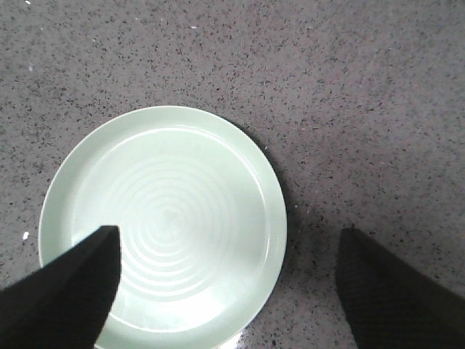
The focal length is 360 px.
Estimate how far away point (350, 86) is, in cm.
30.6
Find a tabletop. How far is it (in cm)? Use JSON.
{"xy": [363, 87], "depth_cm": 30.5}
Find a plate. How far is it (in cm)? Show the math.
Pixel: (174, 197)
Edges: (38, 227), (287, 227)
Apparent span = 287 - 38 = 249 px
Actual span ≈ 18.6 cm
Depth = focal length · actual span / apparent span = 360 · 18.6 / 249 = 26.9 cm
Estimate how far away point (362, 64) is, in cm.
31.0
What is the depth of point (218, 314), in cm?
26.2
